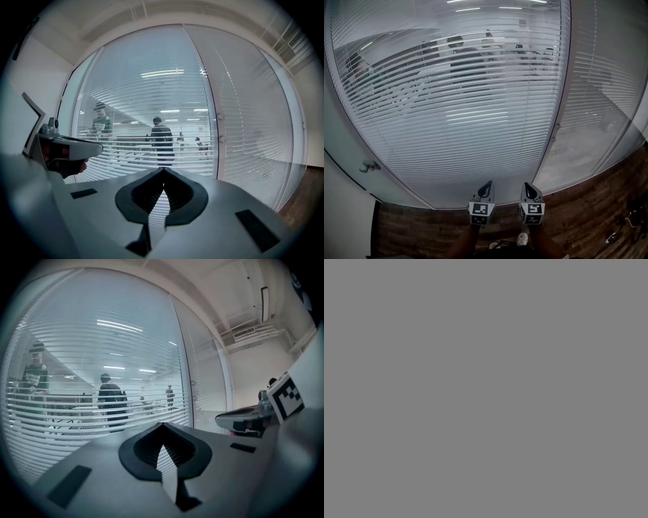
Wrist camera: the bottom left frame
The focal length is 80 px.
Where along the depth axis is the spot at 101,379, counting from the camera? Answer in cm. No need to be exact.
around 20 cm
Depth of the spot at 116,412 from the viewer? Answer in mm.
around 213 mm
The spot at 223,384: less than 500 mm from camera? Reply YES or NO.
NO
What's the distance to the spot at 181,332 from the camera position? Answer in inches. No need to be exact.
around 20 in
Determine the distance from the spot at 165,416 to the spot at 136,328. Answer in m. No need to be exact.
around 0.42 m
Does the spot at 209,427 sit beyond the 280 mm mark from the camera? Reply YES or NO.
YES
